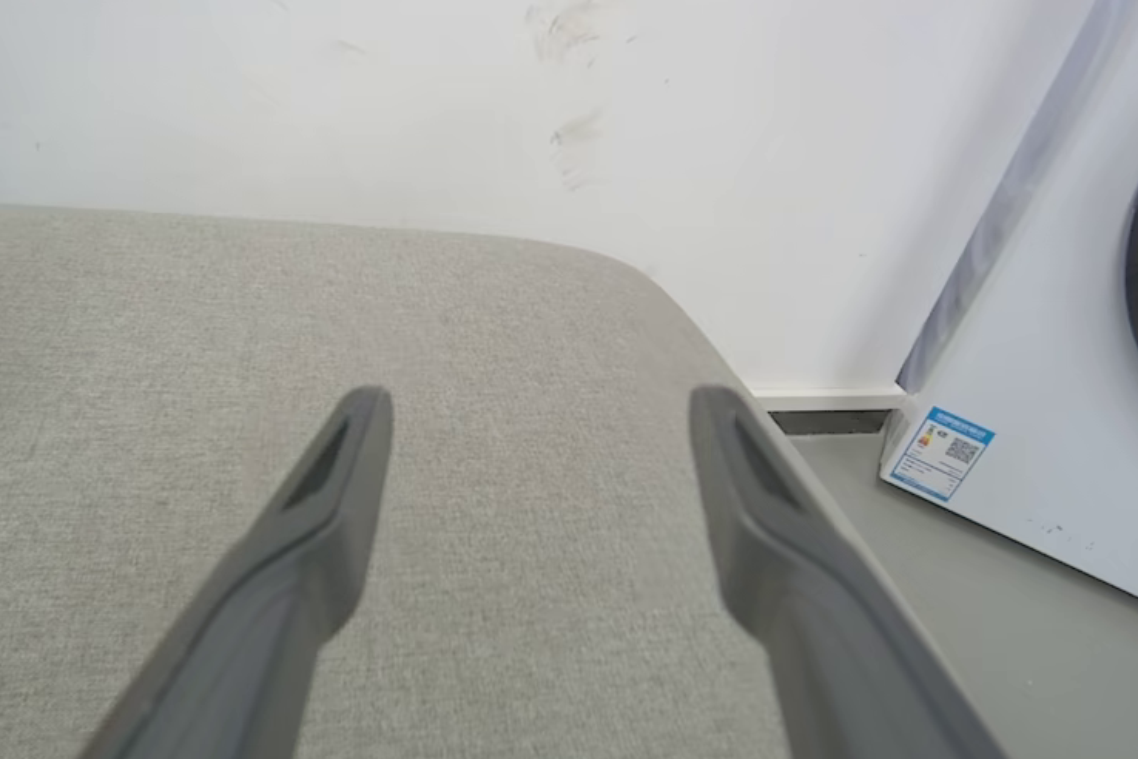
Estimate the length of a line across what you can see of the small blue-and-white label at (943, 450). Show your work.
True span: about 9.4 cm
Endpoints: (921, 491), (962, 418)
Apparent span = sqrt((962 - 921)^2 + (491 - 418)^2) = 84 px
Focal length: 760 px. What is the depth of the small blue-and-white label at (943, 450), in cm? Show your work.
Depth = focal length * true span / apparent span = 760 * 9.4 / 84 = 85.0 cm
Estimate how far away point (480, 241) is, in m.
0.50
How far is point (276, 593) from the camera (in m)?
0.08
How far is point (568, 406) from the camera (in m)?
0.35
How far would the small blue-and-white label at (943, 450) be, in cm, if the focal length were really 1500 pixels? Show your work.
Depth = focal length * true span / apparent span = 1500 * 9.4 / 84 = 167.9 cm
